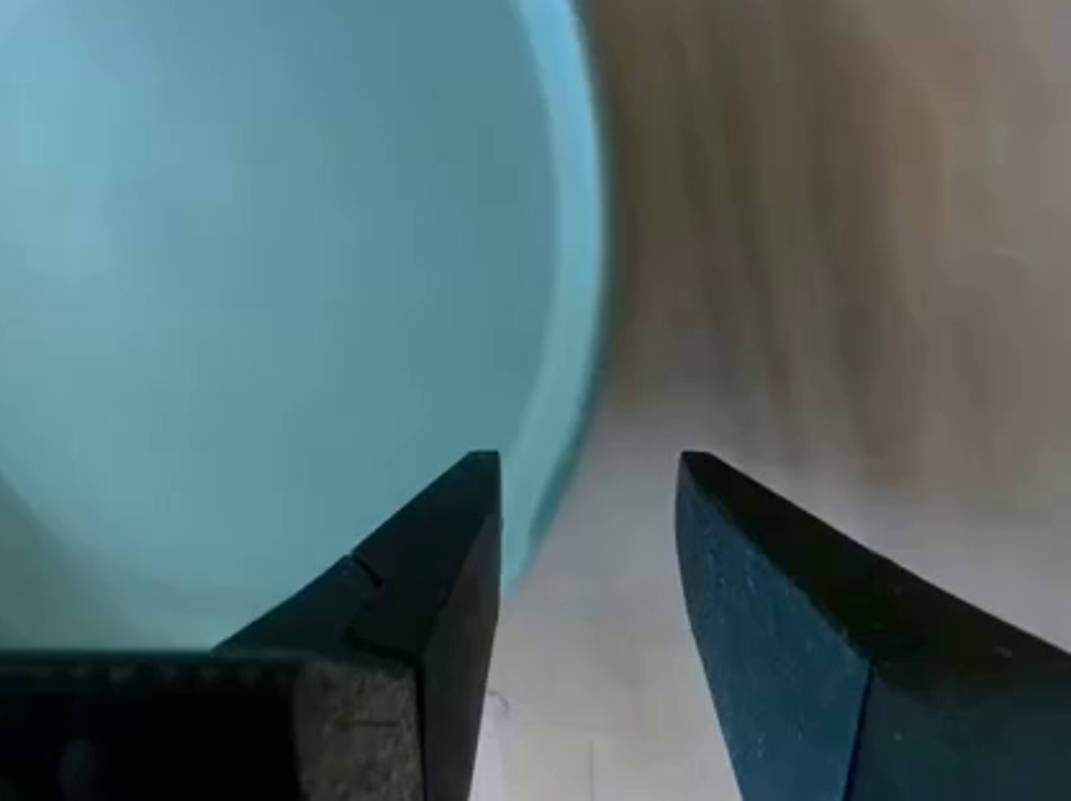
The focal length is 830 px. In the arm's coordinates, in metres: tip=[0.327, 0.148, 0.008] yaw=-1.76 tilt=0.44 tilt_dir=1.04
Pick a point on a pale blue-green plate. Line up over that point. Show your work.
Pale blue-green plate: at (150, 137)
Going straight down, the gripper lands at: (644, 446)
Gap right in the picture ≈ -0.091 m
Gap up in the picture ≈ 0.048 m
Picture right, in the arm's axes = (cos(yaw), sin(yaw)) = (cos(-1.76), sin(-1.76)) = (-0.188, -0.982)
Picture up, in the arm's axes = (-sin(yaw), cos(yaw)) = (0.982, -0.188)
Move = gap right × picture right + gap up × picture up = -0.091 × (-0.188, -0.982) + 0.048 × (0.982, -0.188) = (0.064, 0.080) m
Target = tip + move = (0.327, 0.148) + (0.064, 0.080) = (0.391, 0.228) m
Length of the move = √(0.064² + 0.080²) = 0.102 m
Lined up already (within 0.02 m)? 0.102 ≥ 0.02, so no
